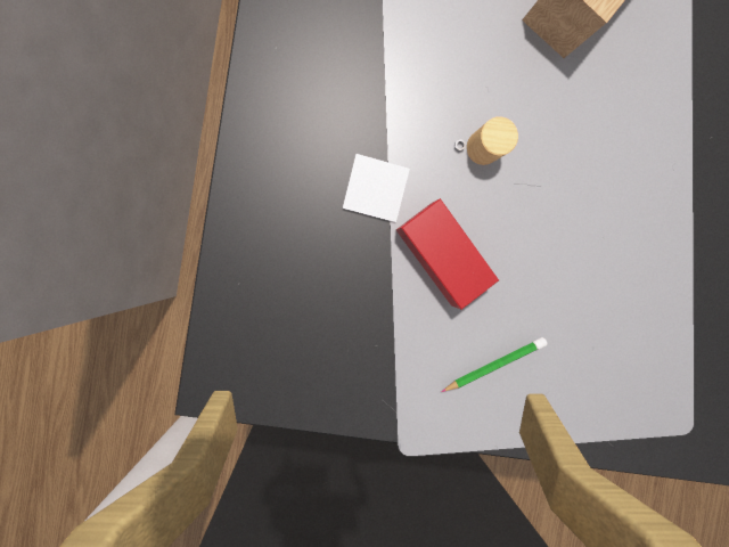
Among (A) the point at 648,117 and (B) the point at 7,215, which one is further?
(B) the point at 7,215

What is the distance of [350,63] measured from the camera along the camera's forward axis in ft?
1.330

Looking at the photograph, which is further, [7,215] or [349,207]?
[7,215]

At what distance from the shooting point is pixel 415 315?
0.419 m

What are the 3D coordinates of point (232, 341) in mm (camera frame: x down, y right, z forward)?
(64, -124, 406)

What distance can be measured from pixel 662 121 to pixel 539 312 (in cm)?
22.8

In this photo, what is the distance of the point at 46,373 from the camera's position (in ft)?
3.925

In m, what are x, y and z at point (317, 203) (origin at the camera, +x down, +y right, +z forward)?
(-0.066, -0.045, 0.408)

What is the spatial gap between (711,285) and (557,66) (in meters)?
0.274

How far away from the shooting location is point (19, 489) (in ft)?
3.946

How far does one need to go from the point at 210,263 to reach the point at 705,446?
1.763 feet

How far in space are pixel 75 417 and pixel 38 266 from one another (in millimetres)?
802

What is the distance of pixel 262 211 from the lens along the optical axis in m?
0.404

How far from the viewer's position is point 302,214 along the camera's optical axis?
0.407 meters

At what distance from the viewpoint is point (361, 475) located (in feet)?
3.293

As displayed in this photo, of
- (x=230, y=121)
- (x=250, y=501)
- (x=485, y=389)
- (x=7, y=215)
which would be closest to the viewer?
(x=230, y=121)

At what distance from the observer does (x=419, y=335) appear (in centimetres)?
42.0
